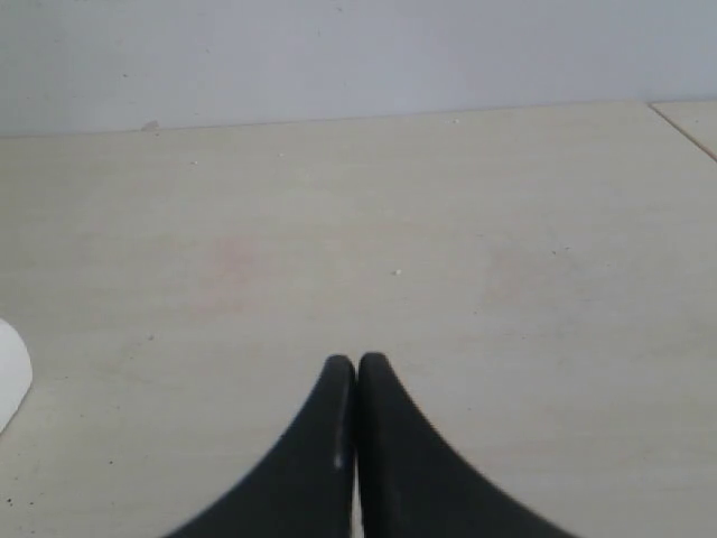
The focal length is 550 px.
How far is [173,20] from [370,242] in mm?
332

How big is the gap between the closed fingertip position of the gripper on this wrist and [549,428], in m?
0.209

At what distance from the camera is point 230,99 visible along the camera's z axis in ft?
2.055

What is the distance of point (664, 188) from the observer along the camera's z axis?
0.478 metres

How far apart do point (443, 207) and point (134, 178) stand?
306mm

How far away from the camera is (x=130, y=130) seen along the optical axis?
64.7 centimetres

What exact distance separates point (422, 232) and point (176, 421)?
23.3 cm

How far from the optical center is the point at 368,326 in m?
0.360

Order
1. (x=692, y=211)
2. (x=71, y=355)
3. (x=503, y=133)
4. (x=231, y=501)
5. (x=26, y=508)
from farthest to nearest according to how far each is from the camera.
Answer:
(x=503, y=133), (x=692, y=211), (x=71, y=355), (x=26, y=508), (x=231, y=501)

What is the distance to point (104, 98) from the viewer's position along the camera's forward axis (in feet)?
2.043

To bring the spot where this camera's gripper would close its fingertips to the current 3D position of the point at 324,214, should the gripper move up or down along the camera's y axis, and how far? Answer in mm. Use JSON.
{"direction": "up", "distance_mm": 59}

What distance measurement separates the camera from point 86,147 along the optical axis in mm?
617

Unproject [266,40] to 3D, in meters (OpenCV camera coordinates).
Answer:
(-0.096, -0.216, 0.587)

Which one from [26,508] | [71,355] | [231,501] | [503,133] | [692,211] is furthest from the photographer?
[503,133]

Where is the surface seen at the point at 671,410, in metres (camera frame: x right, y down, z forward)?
(0.167, 0.088, 0.296)

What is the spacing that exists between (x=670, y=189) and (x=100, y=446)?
468 millimetres

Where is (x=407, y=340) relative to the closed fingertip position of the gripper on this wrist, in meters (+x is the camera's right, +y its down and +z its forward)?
(0.032, 0.028, 0.229)

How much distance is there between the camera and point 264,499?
67 millimetres

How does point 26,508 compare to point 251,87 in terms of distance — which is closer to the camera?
point 26,508

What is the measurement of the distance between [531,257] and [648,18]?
34.7 cm

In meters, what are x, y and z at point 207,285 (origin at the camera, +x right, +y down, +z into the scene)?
(-0.109, 0.029, 0.406)

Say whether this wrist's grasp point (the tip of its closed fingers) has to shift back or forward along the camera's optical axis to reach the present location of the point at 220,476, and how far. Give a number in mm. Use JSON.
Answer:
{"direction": "forward", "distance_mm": 160}

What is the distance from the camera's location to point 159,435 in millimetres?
303

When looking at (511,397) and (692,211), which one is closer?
(511,397)

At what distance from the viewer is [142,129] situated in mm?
646

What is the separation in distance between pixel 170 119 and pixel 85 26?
12.2 centimetres

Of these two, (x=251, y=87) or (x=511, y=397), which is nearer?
(x=511, y=397)
